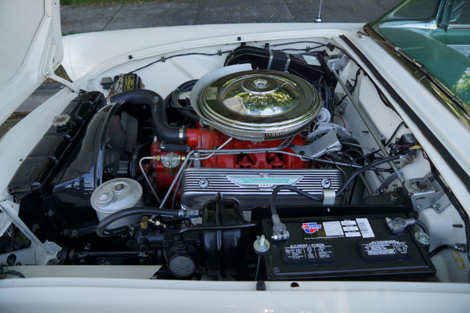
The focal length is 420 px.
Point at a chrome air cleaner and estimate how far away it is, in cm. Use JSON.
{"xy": [255, 102], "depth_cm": 111.8}
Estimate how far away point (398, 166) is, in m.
1.07
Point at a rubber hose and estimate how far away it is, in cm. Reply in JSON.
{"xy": [127, 214], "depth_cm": 93.5}
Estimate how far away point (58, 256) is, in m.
1.06
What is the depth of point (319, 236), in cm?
89.1
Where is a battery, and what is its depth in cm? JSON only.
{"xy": [345, 250], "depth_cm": 87.1}
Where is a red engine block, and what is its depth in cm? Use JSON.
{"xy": [229, 159], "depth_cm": 114.7}
